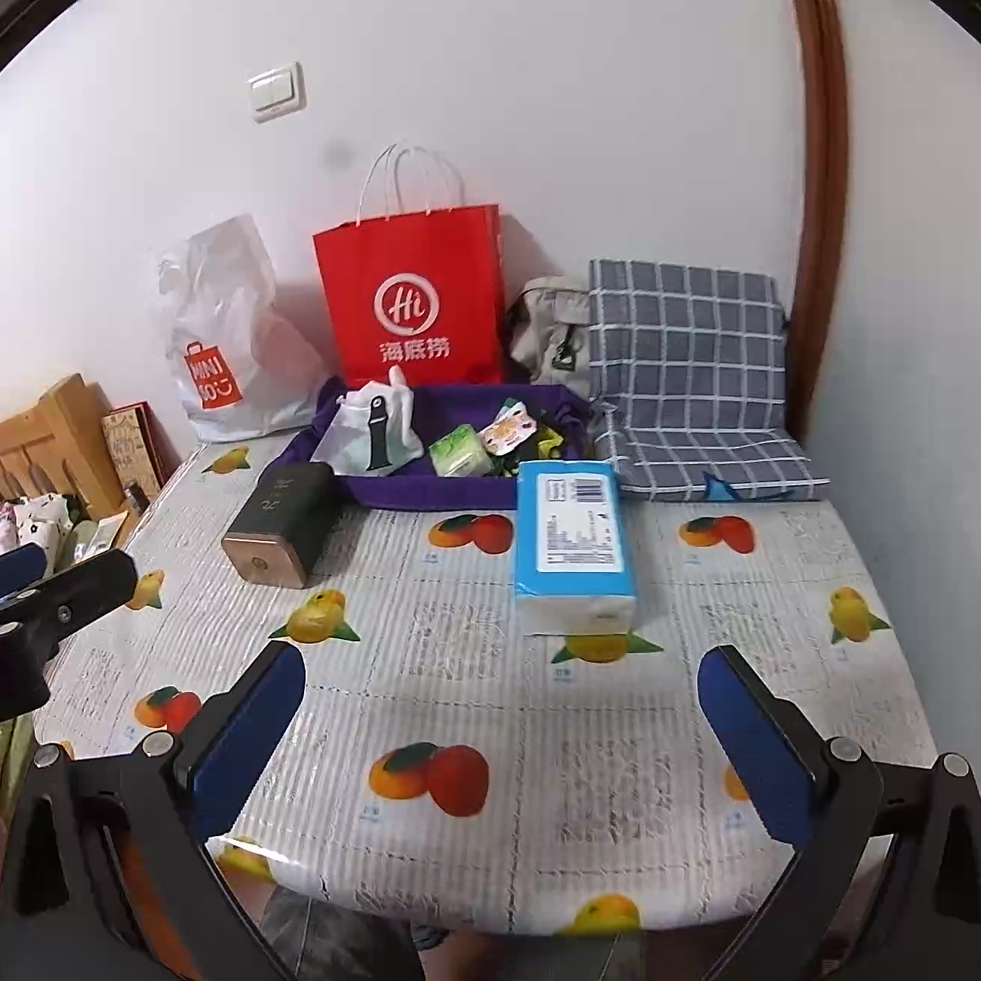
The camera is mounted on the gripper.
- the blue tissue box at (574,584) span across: 87mm
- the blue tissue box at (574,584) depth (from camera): 331mm
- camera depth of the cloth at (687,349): 512mm
